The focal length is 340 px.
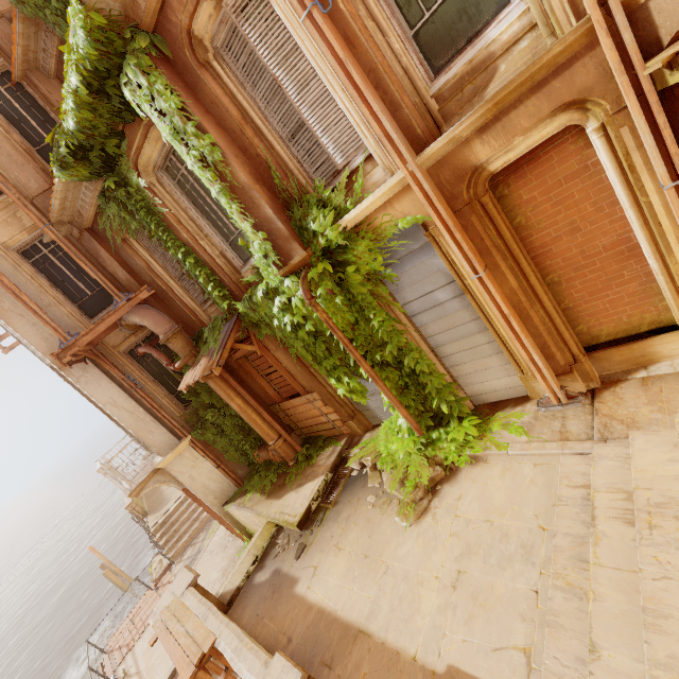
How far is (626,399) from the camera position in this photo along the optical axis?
5.14m

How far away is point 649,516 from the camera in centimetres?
346

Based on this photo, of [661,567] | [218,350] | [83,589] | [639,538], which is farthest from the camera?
[83,589]

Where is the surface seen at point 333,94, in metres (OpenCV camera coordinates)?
(-0.08, -3.42, 4.75)

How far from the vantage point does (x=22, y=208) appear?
8.07 meters

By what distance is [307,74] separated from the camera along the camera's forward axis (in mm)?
4824

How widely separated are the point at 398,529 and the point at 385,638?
1572 mm

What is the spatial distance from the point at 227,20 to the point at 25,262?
888 cm

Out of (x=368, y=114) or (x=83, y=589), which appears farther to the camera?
(x=83, y=589)

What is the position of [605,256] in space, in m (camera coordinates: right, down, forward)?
(3.73, -1.17, 4.77)

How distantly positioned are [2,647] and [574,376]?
7154 cm

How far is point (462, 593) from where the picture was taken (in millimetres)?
4590

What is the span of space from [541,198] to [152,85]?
6.02 metres

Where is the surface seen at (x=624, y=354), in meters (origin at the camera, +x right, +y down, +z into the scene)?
(4.48, 0.24, 5.34)

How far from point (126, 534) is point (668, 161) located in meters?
60.9

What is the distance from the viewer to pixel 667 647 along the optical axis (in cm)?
273

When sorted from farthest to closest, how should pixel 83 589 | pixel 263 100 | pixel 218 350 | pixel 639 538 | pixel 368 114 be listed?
pixel 83 589
pixel 218 350
pixel 263 100
pixel 368 114
pixel 639 538

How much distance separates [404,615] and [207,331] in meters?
6.89

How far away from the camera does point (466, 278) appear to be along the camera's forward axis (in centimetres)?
546

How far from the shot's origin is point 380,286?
6.12 meters

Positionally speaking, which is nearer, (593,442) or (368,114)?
(368,114)

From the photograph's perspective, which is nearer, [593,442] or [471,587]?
[471,587]

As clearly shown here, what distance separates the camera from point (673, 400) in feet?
15.4
